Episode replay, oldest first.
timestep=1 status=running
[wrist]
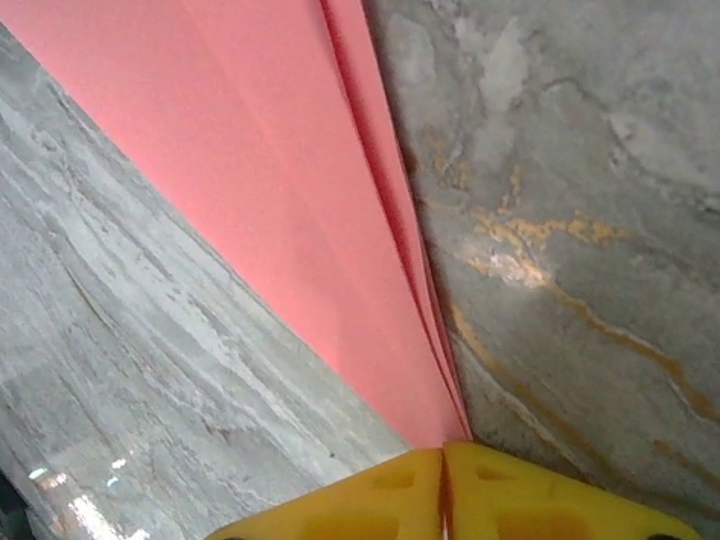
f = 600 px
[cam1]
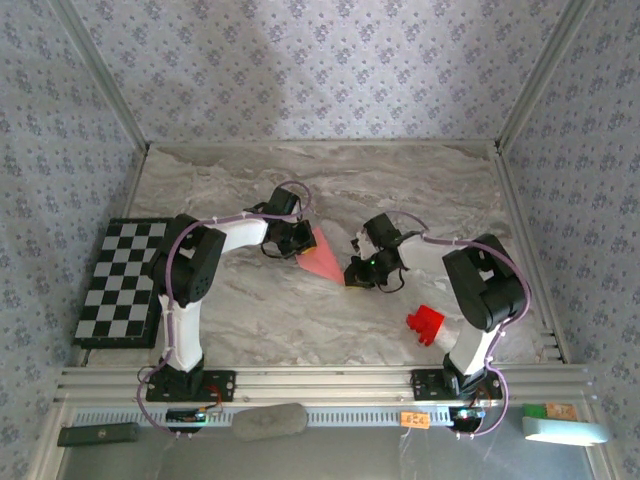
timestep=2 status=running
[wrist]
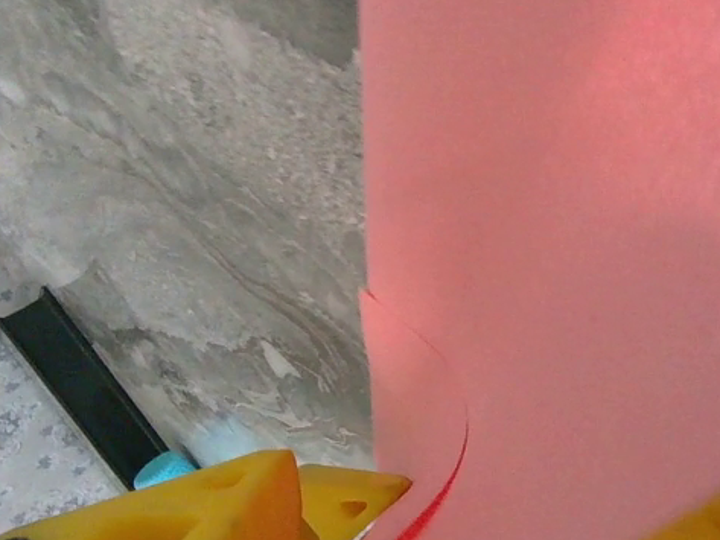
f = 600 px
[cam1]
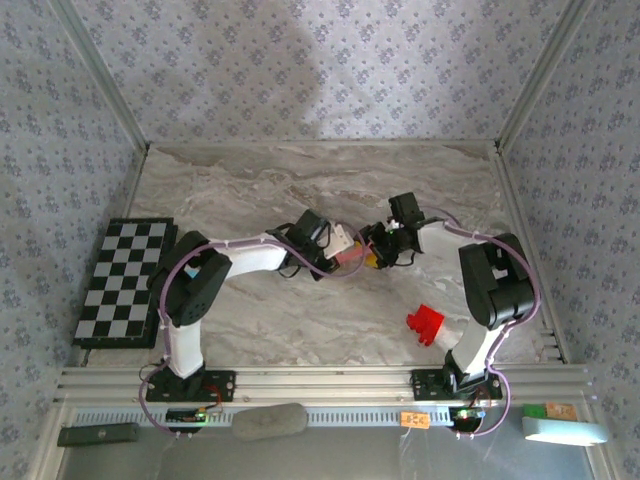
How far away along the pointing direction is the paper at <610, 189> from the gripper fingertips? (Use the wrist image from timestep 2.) Approximately 1.4cm
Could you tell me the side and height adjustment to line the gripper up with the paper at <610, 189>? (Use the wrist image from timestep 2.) 2.4cm right, then 4.2cm up
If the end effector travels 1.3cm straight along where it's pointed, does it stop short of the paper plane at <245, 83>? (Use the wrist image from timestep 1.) Yes
